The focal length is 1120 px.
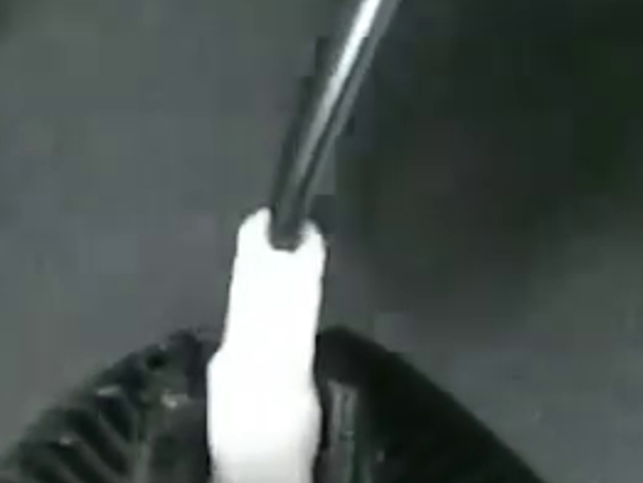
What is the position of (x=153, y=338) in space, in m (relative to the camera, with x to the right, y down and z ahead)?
(-0.025, 0.014, 0.165)

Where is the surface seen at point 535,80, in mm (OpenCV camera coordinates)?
(24, -18, 126)

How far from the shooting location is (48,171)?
0.459ft

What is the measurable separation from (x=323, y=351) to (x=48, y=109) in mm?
43

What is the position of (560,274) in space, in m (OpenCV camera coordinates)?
(0.032, 0.004, 0.151)

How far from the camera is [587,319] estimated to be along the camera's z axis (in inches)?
6.20

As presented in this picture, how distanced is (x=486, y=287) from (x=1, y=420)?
3.28 inches

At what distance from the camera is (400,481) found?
0.106 meters

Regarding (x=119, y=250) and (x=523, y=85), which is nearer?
(x=523, y=85)

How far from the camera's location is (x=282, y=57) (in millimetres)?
125

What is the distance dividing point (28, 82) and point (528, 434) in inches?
3.82

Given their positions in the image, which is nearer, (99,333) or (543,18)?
(543,18)

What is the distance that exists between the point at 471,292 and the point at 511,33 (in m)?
0.044

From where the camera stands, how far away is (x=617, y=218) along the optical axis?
142 mm

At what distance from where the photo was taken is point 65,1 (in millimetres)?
121

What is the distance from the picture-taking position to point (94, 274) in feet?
0.507

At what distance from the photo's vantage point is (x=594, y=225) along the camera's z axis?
14.3cm

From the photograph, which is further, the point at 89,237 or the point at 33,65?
the point at 89,237

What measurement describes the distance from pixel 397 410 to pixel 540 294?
0.044 meters

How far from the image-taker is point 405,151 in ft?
0.443

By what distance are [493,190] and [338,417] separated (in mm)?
37
